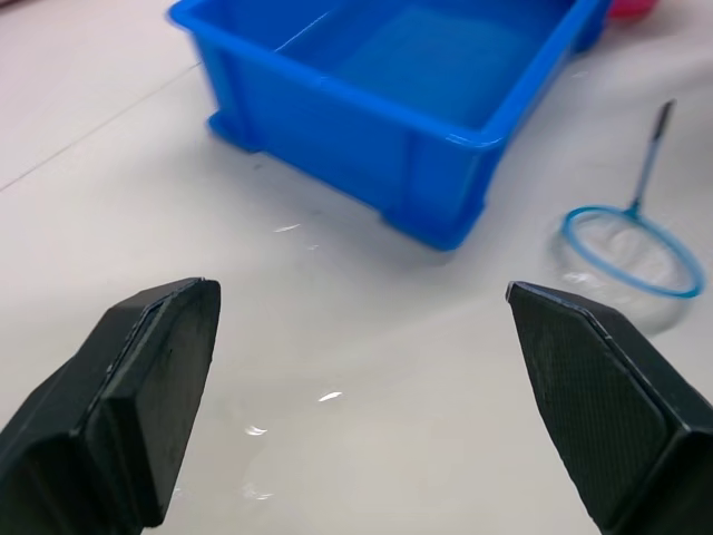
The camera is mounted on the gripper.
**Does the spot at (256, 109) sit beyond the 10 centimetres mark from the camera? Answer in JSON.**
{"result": true}

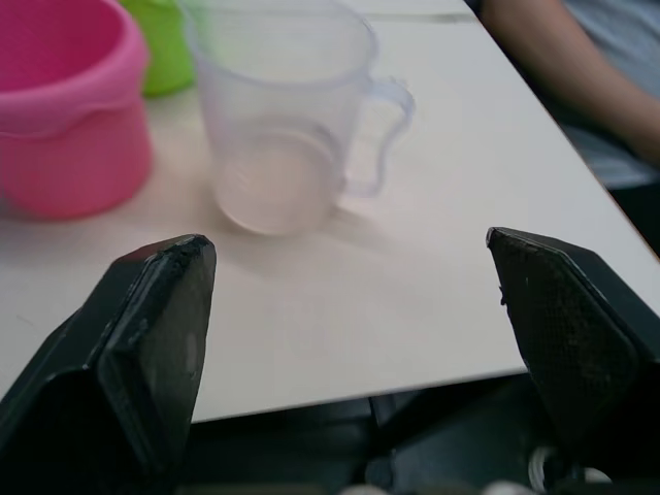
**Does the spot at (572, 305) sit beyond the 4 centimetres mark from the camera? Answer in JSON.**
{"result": true}

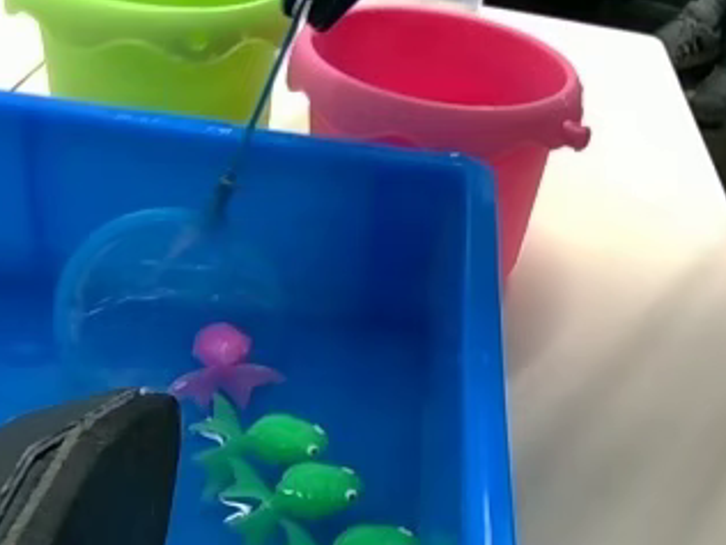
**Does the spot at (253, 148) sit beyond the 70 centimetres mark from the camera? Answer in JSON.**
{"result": false}

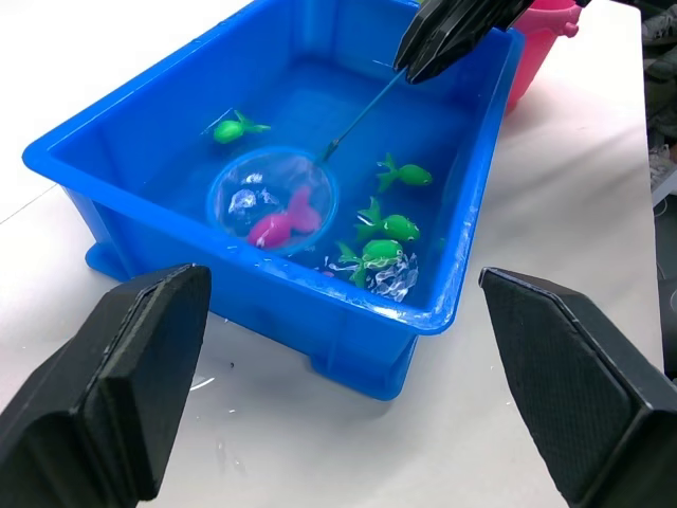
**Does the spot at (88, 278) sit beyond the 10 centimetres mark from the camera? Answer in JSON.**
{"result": true}

